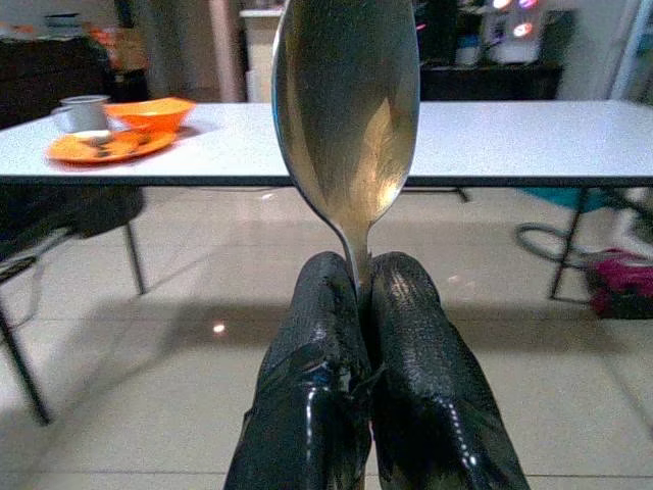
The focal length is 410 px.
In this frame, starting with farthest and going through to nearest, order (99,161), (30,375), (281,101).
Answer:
(30,375) → (99,161) → (281,101)

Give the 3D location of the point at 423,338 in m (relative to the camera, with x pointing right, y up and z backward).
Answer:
(0.015, -0.016, -0.066)

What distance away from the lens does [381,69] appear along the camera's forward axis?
0.104 m

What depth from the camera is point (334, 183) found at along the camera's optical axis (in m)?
0.099

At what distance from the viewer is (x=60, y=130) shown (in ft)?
3.055

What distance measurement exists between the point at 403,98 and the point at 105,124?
3.066 ft

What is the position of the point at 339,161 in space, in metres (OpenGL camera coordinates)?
(0.003, 0.019, -0.100)

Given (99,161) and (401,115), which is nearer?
(401,115)

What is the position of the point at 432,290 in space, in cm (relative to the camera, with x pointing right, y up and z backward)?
(2.2, -1.1, -8.6)

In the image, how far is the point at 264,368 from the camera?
0.065 metres

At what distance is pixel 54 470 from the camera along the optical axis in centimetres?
91.2

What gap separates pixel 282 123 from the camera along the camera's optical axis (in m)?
0.093

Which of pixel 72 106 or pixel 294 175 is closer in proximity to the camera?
pixel 294 175

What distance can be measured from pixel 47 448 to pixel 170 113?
2.660 feet

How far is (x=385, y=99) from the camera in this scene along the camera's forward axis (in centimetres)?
10.6

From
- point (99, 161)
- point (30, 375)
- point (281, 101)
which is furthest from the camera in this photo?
point (30, 375)

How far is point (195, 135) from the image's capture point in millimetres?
889

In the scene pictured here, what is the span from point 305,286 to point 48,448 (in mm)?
1178

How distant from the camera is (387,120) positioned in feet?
0.354

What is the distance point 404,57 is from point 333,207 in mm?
45

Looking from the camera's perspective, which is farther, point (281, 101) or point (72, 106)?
point (72, 106)

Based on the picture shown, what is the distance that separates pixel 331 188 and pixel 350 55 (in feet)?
0.103
